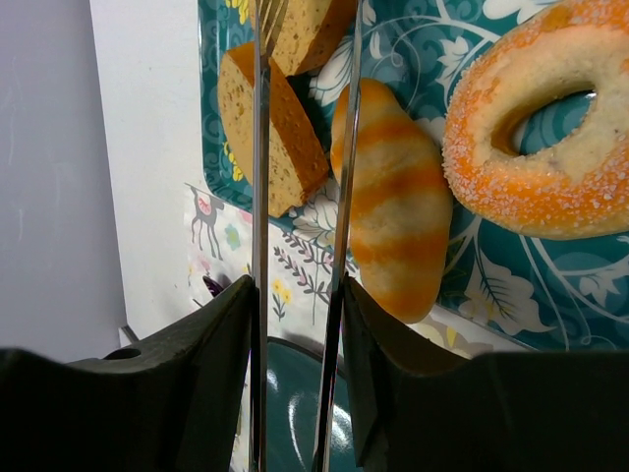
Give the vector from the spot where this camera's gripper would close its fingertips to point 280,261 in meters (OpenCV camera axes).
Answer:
(-0.023, 0.000, 0.182)

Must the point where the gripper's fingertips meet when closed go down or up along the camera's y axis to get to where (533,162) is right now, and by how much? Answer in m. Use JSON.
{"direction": "up", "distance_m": 0.045}

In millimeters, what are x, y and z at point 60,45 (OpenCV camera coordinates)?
(-388, -299, 581)

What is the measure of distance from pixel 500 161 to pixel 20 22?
692 mm

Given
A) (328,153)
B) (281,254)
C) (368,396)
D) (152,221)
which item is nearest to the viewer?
(368,396)

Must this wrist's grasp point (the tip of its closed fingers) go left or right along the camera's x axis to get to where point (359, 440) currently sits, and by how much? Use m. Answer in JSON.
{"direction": "right", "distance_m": 0.017}

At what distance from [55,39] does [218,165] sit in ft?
1.413

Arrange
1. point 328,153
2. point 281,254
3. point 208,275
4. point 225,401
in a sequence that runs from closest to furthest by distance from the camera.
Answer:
point 225,401 → point 328,153 → point 281,254 → point 208,275

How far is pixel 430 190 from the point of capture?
0.589 feet

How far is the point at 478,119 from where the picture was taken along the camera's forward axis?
14.9 cm

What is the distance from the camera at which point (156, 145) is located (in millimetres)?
479

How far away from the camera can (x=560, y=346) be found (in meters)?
0.174

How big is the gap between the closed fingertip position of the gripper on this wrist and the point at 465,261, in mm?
101

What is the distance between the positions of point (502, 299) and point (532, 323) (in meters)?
0.017

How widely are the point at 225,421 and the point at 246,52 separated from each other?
0.721 ft

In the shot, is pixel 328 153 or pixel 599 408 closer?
pixel 599 408

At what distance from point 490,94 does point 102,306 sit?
82.7cm

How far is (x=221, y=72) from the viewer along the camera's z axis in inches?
10.25

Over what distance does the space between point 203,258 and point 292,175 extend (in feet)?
0.804

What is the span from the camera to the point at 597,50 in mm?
118

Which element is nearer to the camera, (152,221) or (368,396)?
(368,396)

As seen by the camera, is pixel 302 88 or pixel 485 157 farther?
pixel 302 88

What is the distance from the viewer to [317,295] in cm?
30.3

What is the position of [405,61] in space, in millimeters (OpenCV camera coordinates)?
(48, -96, 203)

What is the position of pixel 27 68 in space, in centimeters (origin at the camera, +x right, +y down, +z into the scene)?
(-42.7, -25.8, 56.6)

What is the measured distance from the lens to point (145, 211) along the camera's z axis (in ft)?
1.838

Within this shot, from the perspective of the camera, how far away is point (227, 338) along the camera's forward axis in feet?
0.327
